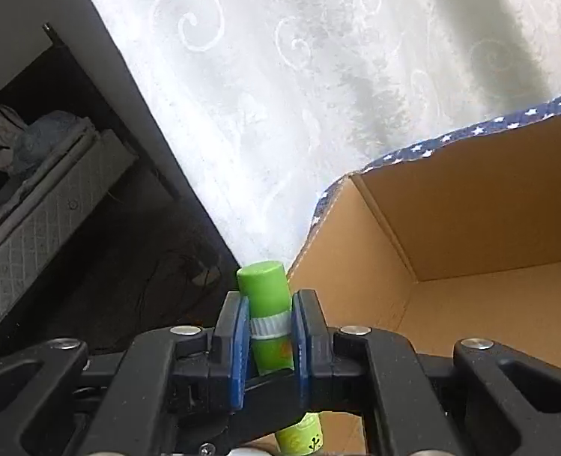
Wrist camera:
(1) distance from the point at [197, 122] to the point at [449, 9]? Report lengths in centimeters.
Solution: 59
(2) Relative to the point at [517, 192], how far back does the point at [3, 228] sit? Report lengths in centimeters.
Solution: 147
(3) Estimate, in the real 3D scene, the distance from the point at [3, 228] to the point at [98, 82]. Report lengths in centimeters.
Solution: 73
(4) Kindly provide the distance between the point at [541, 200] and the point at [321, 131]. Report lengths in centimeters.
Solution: 36
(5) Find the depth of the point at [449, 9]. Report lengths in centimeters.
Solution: 87
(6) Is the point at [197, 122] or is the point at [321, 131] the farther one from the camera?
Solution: point at [321, 131]
